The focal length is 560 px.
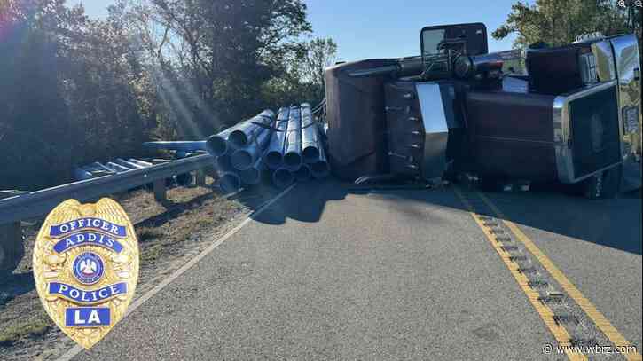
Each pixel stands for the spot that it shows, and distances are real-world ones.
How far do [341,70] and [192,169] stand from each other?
3.89m

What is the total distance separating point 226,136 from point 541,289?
833cm

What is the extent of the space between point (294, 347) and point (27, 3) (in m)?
15.2

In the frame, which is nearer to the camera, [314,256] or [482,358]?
[482,358]

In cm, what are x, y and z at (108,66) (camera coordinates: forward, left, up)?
(2111, 805, 429)

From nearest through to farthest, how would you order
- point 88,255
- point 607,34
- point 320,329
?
point 88,255 < point 320,329 < point 607,34

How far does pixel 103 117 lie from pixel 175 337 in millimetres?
13723

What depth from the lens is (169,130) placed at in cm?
2769

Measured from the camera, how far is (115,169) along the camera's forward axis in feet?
43.0

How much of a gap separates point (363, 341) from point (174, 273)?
2770 mm

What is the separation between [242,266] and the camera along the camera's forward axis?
623cm

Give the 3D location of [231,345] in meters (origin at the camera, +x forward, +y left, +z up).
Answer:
(4.15, 0.67, -1.23)

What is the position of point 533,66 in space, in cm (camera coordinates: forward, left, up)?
(921, -350, 189)

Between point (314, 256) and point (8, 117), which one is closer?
point (314, 256)

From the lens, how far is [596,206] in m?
8.34

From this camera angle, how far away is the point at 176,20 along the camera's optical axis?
31.8m

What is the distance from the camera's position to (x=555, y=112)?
770 cm

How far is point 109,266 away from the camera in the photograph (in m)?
3.87

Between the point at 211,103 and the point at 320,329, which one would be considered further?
the point at 211,103

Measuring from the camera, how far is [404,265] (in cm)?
600

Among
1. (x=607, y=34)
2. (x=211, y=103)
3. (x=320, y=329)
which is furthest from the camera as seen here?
(x=211, y=103)

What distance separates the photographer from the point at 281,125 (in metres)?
17.0

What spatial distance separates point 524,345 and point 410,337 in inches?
31.6
